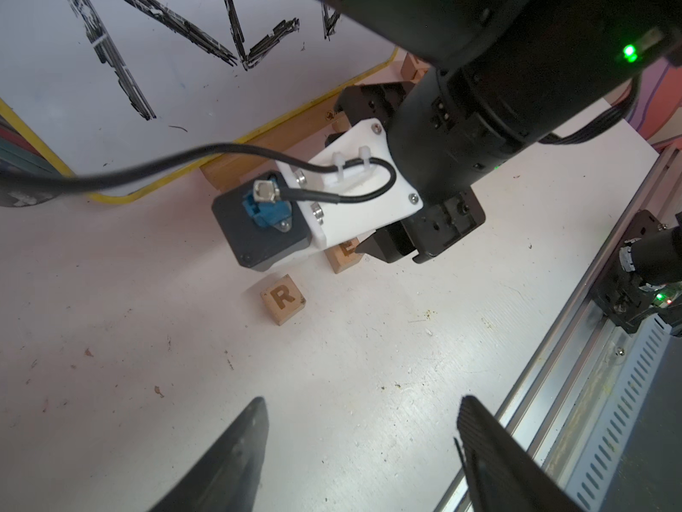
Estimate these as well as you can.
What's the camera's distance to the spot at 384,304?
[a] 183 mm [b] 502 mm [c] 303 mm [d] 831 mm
c
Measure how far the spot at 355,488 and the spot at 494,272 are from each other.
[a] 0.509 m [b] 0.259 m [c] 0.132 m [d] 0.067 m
b
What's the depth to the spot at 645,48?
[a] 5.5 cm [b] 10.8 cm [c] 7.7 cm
c
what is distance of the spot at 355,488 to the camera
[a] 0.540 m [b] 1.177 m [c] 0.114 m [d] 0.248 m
d
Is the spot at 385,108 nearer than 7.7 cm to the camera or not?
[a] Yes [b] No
b
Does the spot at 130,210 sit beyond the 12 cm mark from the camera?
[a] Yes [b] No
a
